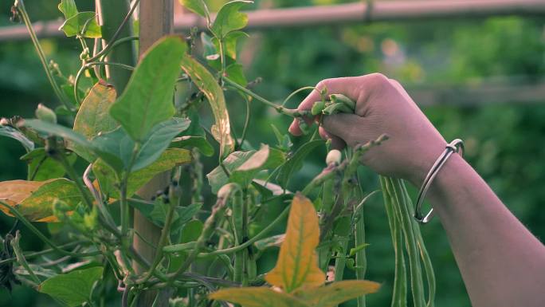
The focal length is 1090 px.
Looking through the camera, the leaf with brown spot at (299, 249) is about 85.5 centimetres away.
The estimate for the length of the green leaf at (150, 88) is 8.5 centimetres.
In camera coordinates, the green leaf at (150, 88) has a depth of 85.1 centimetres.
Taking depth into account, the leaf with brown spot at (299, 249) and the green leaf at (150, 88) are 17.2 centimetres apart.
